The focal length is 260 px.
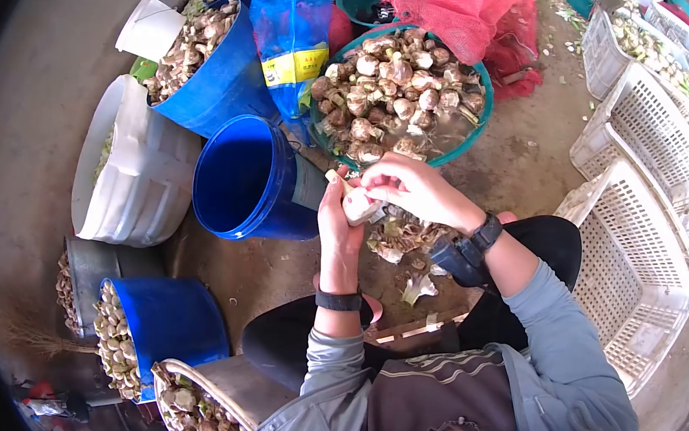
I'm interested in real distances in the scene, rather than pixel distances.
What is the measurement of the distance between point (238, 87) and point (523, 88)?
1.01 m

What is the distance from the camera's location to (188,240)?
117.7 cm

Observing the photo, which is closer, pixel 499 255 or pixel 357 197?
pixel 499 255

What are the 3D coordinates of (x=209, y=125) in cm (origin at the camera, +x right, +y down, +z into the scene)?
(-52.3, -33.9, 87.1)

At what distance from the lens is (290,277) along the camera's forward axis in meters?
0.90

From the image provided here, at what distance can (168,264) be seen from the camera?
125.8 cm

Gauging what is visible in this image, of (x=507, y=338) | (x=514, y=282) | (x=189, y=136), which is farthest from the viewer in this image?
(x=189, y=136)

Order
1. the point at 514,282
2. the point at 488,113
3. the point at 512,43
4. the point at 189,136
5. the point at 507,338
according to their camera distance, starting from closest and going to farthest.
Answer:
the point at 514,282 → the point at 507,338 → the point at 488,113 → the point at 512,43 → the point at 189,136

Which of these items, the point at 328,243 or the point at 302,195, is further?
the point at 302,195

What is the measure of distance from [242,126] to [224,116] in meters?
0.21

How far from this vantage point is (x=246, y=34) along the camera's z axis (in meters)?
0.67

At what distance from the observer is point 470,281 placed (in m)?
0.28

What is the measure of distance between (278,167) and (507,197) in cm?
67.2

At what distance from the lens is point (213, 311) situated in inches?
39.26

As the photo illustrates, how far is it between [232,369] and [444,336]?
56.6cm

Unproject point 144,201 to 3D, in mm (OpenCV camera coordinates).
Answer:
(-851, -49, 873)

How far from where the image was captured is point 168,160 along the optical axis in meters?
0.94

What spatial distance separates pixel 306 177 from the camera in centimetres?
68.7

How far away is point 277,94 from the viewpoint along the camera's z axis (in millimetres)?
855

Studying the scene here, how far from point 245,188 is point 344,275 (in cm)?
60.9

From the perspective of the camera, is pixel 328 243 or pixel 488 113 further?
pixel 488 113

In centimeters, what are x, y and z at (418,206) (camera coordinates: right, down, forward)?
(8.7, -1.0, 30.0)

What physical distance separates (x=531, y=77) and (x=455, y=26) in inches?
15.61
